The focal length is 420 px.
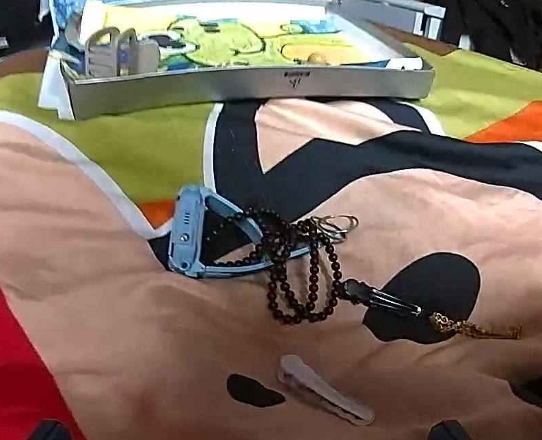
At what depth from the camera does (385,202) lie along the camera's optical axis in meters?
0.315

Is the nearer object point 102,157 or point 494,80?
point 102,157

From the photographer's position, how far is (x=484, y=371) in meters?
0.202

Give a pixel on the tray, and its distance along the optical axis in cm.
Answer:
[244, 82], 33.5 cm

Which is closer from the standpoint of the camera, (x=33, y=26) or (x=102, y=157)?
(x=102, y=157)

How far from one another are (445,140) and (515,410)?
0.268m

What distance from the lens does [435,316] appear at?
0.865 feet

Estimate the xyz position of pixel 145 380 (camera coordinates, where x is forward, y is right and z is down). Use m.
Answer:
(0.186, -0.061, 0.077)

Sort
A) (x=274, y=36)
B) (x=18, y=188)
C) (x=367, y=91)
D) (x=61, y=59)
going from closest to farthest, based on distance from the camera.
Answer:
(x=18, y=188) → (x=61, y=59) → (x=367, y=91) → (x=274, y=36)

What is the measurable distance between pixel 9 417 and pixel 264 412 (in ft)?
0.428

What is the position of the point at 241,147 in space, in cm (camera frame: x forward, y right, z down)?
(32.0, -2.2, -5.7)

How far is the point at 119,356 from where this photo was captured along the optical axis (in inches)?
7.92

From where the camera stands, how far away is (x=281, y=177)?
1.065 ft

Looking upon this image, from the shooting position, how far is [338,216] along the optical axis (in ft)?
1.021

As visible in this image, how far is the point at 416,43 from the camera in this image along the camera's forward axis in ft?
1.994

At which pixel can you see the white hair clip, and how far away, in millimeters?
(326, 389), 198 millimeters

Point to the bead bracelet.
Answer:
[305, 280]

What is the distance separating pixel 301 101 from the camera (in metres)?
0.370

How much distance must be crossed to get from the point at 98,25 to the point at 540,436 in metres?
0.551

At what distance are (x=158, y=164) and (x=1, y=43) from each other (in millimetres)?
1015
